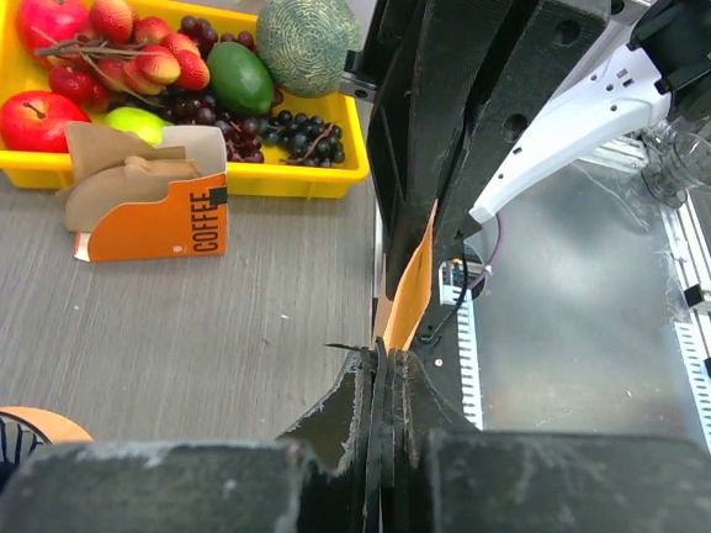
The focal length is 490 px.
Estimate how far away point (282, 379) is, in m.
0.488
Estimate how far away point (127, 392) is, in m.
0.435
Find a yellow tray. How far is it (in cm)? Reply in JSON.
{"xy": [28, 169], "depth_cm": 45.0}
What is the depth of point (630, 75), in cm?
40.4
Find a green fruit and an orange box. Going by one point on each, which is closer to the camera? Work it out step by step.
Green fruit: at (242, 85), depth: about 52.3 cm
Orange box: at (185, 225), depth: about 45.8 cm
Comparison: 45.8 < 52.3
Answer: orange box
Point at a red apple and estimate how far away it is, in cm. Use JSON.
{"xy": [33, 117], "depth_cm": 44.2}
